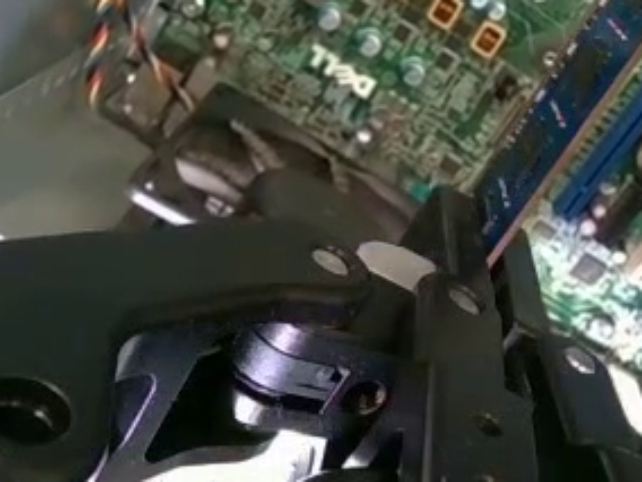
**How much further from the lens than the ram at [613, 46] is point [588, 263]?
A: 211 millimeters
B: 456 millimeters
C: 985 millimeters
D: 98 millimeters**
A: 211 millimeters

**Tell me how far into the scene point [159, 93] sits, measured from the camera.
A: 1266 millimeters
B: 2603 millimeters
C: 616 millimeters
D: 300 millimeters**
D: 300 millimeters

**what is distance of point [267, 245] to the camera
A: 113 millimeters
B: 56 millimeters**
A: 113 millimeters

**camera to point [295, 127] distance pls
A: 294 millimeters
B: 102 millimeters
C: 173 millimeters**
A: 294 millimeters

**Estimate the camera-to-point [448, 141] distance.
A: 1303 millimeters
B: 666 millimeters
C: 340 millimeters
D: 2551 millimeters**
C: 340 millimeters

